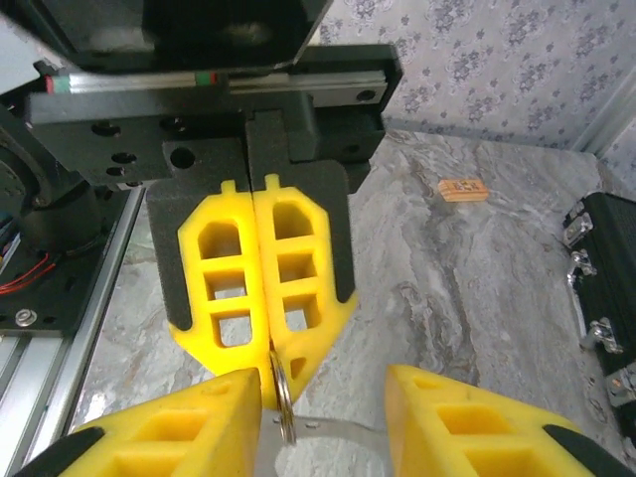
If the hand keeps moving straight where it points, how far until the fingertips are level with the black case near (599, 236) in m? approximately 0.308 m
how much do we shift the wrist sideways to center the fingers on the black case
Measure in m. right 0.305 m
